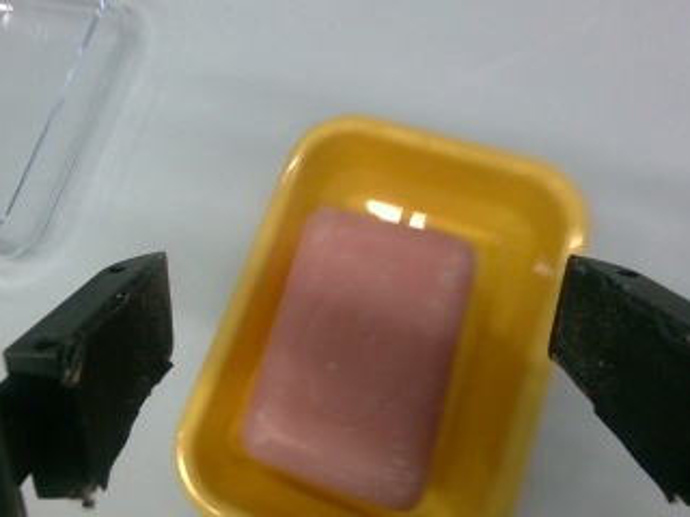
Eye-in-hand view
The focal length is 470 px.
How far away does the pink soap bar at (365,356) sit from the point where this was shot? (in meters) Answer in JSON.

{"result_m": 0.129}

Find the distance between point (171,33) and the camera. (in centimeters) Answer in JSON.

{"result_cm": 21.1}

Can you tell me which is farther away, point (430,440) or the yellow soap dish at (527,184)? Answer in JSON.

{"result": "yellow soap dish at (527,184)"}

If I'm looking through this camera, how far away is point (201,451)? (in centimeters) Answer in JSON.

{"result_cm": 13.5}

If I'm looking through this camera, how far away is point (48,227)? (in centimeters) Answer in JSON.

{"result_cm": 19.3}

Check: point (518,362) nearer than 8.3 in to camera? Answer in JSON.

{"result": true}

